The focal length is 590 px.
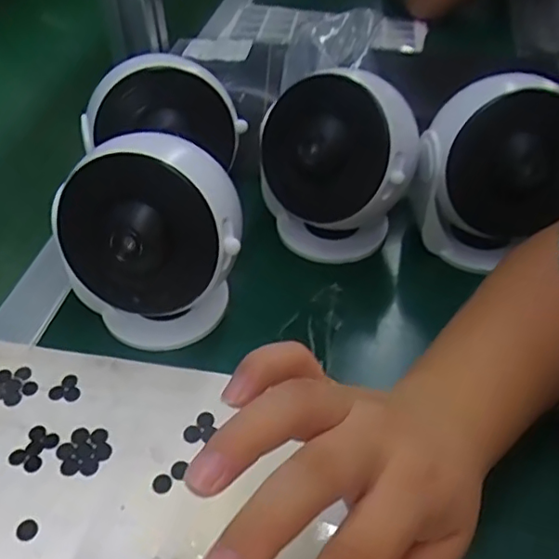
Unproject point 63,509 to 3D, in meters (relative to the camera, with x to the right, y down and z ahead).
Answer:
(-0.113, 0.120, 0.307)

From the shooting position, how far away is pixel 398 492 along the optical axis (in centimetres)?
18.2

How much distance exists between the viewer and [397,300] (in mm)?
418

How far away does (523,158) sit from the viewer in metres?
0.377

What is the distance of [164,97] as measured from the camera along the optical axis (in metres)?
0.434

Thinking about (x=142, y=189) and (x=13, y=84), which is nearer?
(x=142, y=189)

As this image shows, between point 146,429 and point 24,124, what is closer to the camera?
point 146,429

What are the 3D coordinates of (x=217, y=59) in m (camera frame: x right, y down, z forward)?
(-0.057, -0.202, 0.541)

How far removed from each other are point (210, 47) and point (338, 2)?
1.565 feet

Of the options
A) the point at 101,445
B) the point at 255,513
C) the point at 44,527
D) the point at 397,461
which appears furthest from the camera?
the point at 101,445

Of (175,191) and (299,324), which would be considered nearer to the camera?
(175,191)

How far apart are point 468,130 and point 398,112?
4.6 cm

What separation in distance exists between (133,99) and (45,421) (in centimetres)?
24.2

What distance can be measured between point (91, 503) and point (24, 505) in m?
0.035

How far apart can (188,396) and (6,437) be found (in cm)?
10.5

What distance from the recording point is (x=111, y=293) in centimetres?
35.6

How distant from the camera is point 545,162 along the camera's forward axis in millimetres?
380

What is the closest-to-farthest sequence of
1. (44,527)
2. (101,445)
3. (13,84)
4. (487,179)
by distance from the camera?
(44,527), (101,445), (487,179), (13,84)

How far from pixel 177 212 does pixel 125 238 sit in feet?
0.106

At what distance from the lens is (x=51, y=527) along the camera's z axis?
299mm

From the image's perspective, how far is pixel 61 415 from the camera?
34.7cm

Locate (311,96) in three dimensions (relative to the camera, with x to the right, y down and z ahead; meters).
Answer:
(0.021, -0.122, 0.391)

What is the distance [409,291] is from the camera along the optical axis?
0.422 metres
